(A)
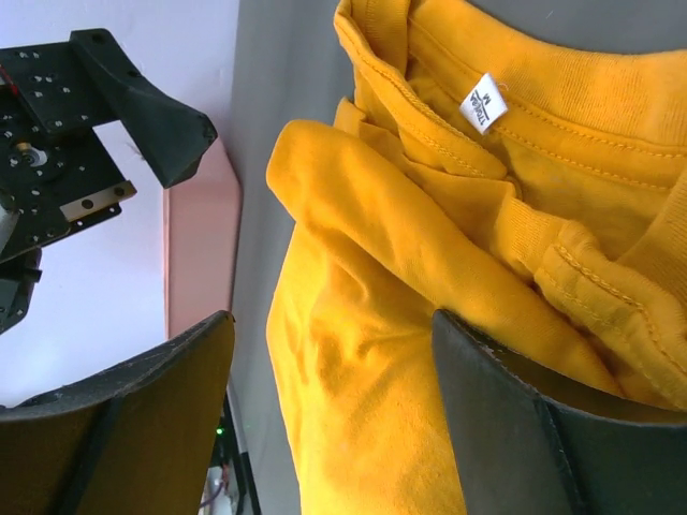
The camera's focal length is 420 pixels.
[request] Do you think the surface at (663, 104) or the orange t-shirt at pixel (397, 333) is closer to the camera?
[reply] the surface at (663, 104)
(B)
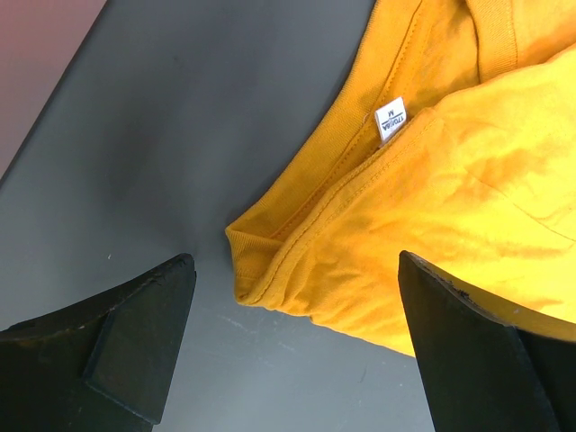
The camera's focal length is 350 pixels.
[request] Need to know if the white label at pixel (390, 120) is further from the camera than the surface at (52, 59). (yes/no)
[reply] yes
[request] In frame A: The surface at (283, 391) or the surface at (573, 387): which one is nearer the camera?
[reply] the surface at (573, 387)
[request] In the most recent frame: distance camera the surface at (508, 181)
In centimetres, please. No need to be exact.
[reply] ~18 cm
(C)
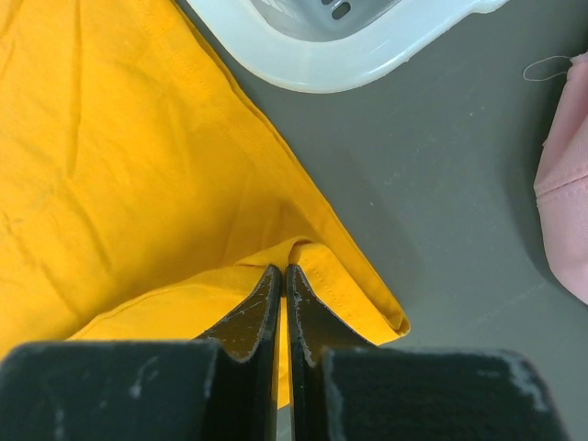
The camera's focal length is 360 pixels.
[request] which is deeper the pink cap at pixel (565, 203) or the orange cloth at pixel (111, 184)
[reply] the orange cloth
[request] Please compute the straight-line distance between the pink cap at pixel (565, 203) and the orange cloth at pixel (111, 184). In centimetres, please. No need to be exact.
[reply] ~25 cm
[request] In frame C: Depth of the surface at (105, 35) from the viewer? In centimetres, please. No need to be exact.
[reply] ~21 cm
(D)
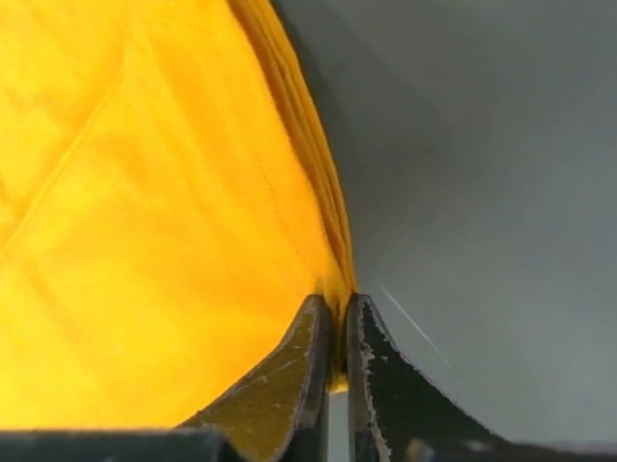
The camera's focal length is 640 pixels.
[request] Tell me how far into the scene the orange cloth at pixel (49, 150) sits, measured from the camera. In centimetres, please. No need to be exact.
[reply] ~23 cm
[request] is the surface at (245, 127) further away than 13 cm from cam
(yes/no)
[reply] yes
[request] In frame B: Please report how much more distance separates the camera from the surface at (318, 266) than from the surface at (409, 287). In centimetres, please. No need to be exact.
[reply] ~4 cm
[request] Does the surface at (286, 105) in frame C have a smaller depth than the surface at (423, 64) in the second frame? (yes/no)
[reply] no
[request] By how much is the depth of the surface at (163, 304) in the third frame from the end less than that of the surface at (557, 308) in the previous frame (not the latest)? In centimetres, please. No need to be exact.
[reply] 10 cm
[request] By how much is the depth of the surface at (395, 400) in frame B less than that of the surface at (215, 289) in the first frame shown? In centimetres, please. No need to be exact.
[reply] 34 cm
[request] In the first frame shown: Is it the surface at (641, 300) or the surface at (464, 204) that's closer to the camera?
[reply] the surface at (641, 300)
